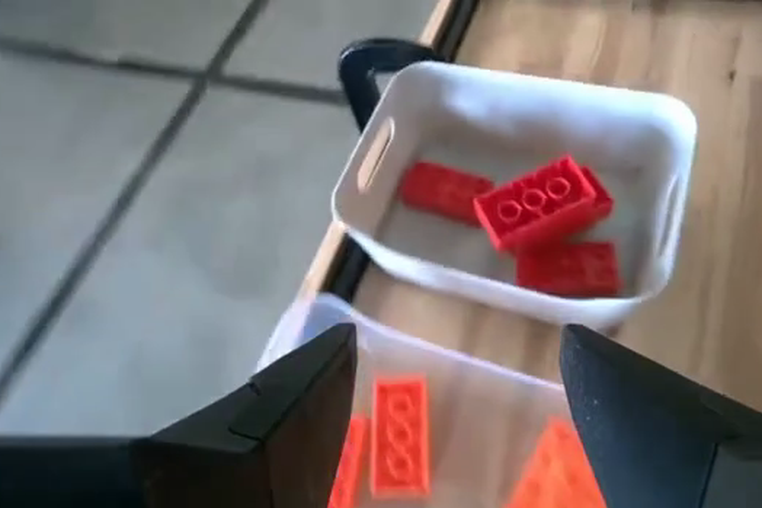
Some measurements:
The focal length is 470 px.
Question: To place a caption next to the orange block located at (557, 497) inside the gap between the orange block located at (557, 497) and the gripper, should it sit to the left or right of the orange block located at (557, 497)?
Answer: left

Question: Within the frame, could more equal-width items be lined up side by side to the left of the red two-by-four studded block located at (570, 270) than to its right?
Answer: yes

